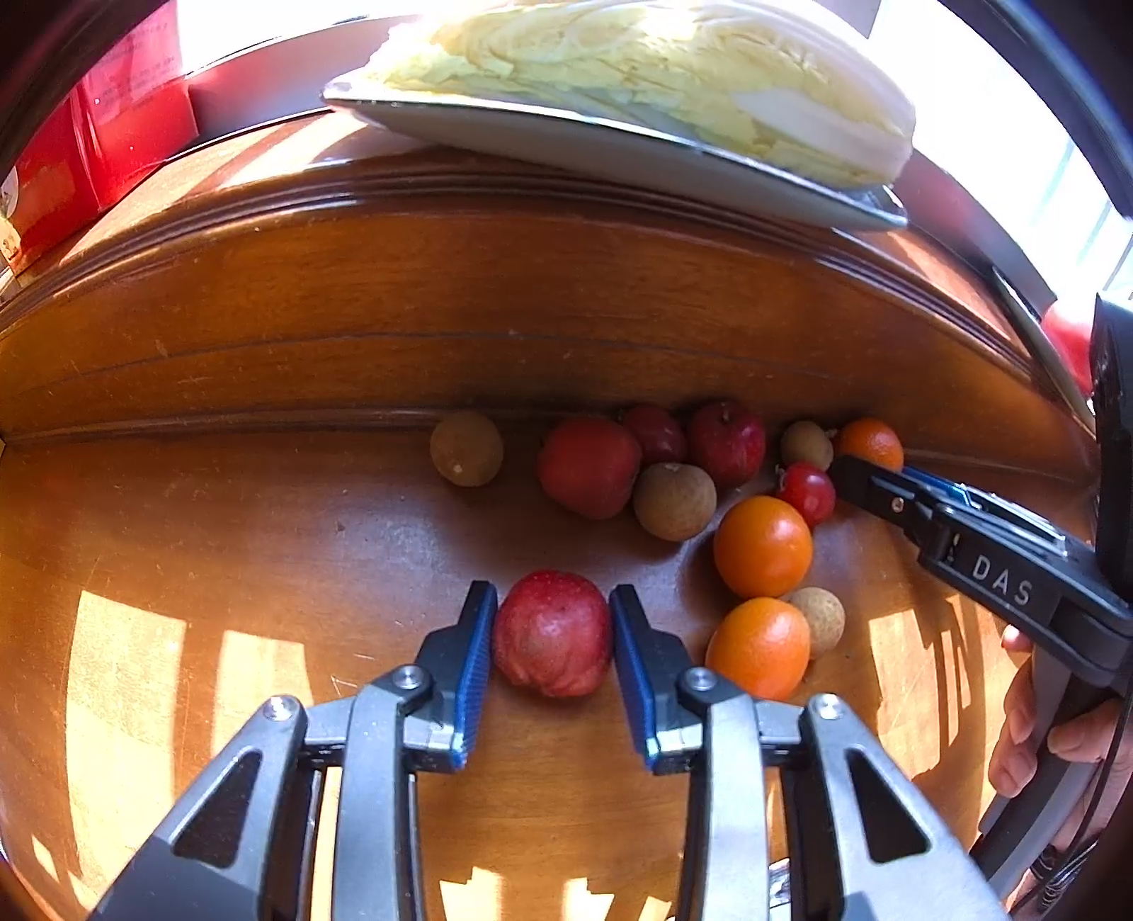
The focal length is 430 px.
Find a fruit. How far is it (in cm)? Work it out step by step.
Position in the image: (672, 499)
Opposite edges: (669, 542), (679, 463)
Size in pixels = sqrt((679 - 669)**2 + (542 - 463)**2) = 80 px
Actual size ~ 2.5 cm
Distance = focal length * actual size / size in pixels = 430 * 2.5 / 80 = 13.4 cm
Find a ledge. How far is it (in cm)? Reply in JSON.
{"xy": [495, 304], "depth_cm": 11.5}
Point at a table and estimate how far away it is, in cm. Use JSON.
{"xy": [212, 538], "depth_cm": 12.5}
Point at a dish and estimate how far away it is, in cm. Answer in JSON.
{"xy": [602, 151], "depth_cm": 4.9}
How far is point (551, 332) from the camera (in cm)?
12.5
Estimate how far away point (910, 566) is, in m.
0.153
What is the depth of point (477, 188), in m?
0.087
